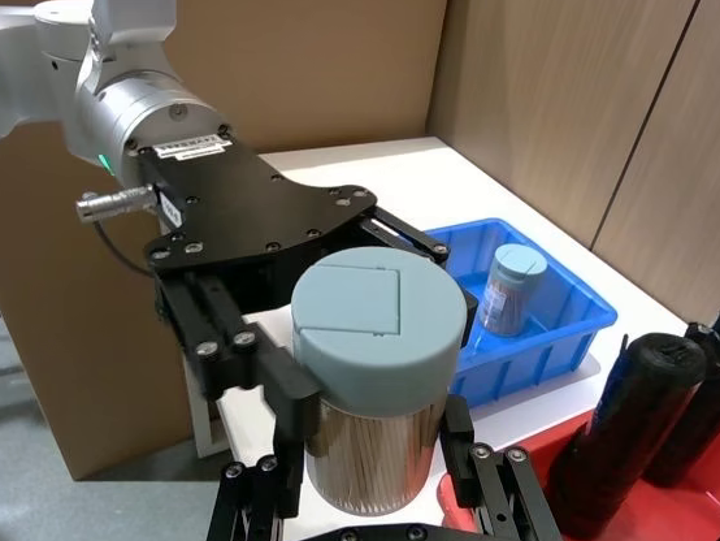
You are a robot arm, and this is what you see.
[request] Where along the depth axis is the blue box at (545, 356), counting from the camera (inches)? Leave out the unit.
[reply] 17.5
[request] How far from the camera would you say the spot at (524, 181) is (inches)? Leave out the unit.
[reply] 29.3
[request] how about the spot at (715, 242), is it farther than 43 inches from the camera
(Y/N)
[reply] N.
[request] Judging from the image, how far is the blue box at (545, 356) from the spot at (215, 464) (inches)? Leave out the unit.
[reply] 32.5
[request] Measure the spot at (689, 76) to the spot at (130, 333), straight line. [inches] Leave out the unit.
[reply] 33.4
[request] Work out how far the spot at (130, 333) is from the camera's viewpoint. [inches] Leave out the unit.
[reply] 33.5
